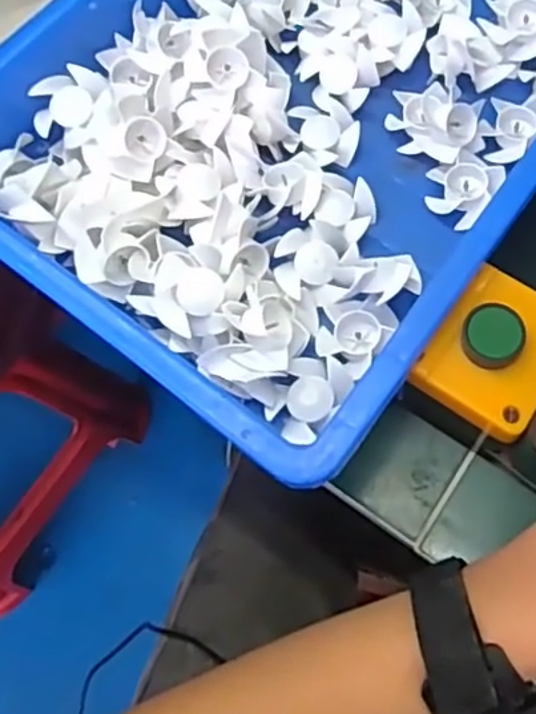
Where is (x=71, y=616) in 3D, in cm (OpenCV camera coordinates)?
(-27.6, 36.7, 122.6)

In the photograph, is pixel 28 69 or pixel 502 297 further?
pixel 28 69

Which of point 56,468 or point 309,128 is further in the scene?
point 56,468

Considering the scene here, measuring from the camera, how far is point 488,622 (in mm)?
295

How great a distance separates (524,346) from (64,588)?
1.027m

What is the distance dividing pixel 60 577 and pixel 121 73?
0.929m

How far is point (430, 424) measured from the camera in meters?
0.401

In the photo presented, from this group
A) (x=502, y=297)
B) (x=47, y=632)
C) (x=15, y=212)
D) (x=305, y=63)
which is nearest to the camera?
(x=502, y=297)

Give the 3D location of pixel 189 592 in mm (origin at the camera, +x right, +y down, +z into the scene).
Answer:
(-54, 172, 615)

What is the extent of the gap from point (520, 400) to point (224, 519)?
336 millimetres

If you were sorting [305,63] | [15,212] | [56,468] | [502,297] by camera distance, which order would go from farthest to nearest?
[56,468] → [305,63] → [15,212] → [502,297]

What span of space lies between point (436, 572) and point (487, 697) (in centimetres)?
5.0

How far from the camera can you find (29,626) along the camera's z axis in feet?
3.997

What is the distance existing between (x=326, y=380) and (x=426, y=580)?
4.58 inches

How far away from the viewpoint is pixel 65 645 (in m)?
1.226

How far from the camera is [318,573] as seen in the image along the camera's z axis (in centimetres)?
60.0

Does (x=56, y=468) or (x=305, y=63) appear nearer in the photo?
(x=305, y=63)

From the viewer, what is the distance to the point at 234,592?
597mm

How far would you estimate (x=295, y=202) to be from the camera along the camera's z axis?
0.428m

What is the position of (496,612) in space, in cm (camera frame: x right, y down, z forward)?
(8.8, 9.6, 29.6)

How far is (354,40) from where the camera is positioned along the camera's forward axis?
0.445 m

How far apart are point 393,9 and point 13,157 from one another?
24.4cm

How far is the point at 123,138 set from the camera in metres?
0.420
